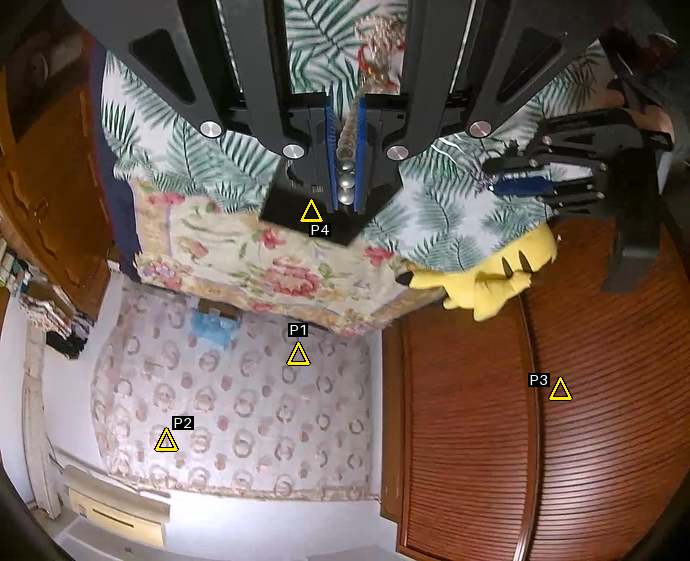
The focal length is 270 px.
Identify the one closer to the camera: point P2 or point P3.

Point P3 is nearer the lens.

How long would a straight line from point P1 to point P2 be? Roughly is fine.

roughly 1310 millimetres

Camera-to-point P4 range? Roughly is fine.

Roughly 353 millimetres.

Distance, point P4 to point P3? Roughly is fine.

Somewhere around 973 millimetres.

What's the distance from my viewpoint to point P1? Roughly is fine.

2091 millimetres or so.

